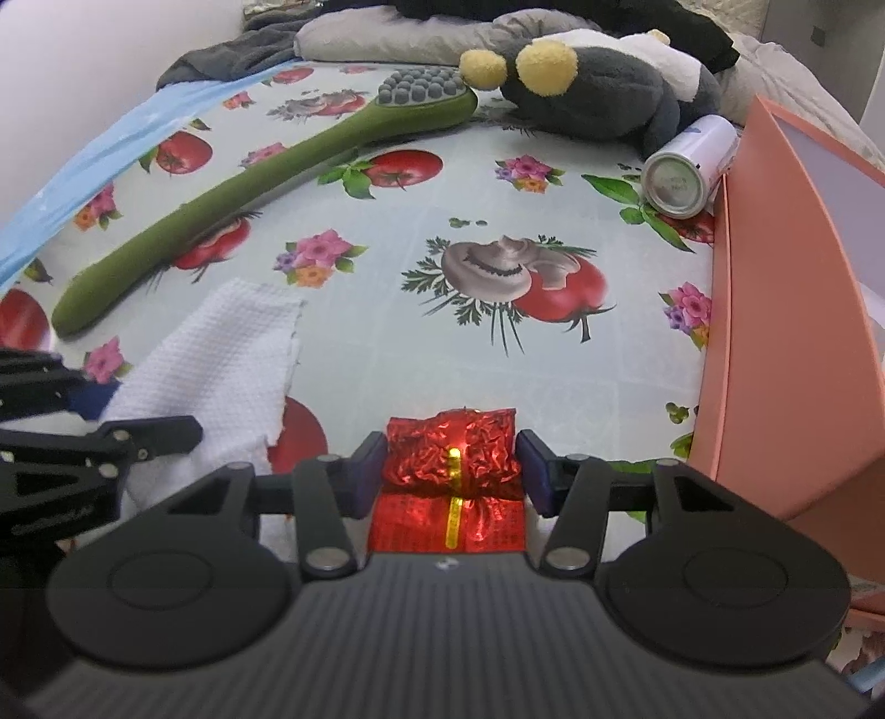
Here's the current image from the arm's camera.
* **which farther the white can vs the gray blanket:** The gray blanket.
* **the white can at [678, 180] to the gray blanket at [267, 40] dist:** 0.84 m.
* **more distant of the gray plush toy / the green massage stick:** The green massage stick.
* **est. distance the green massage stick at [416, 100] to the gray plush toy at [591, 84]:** 0.16 m.
